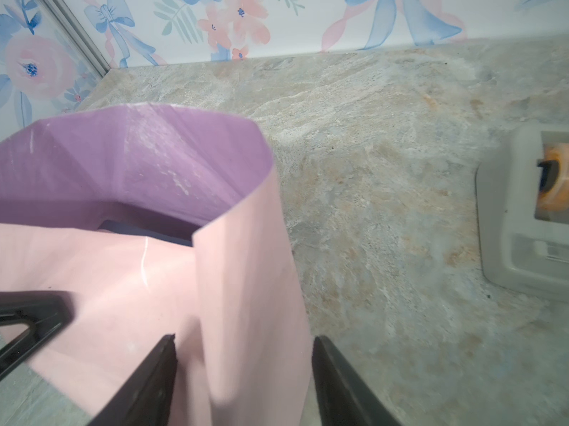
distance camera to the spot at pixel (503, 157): 22.9 cm
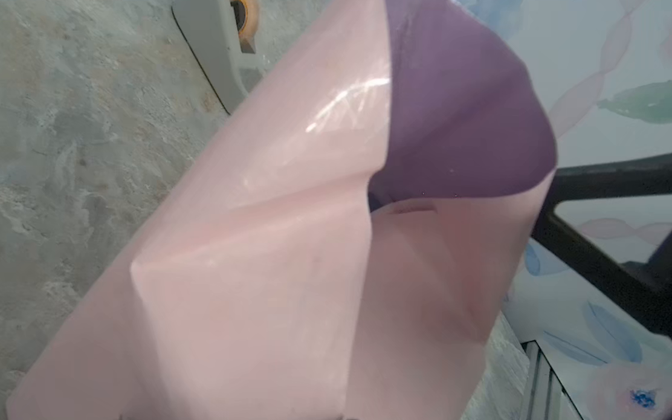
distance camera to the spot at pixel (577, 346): 68.7 cm
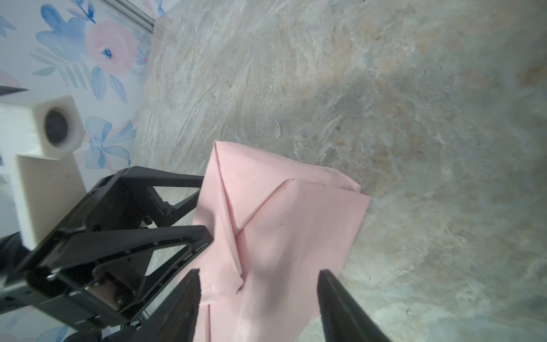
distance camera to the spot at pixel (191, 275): 8.8 cm
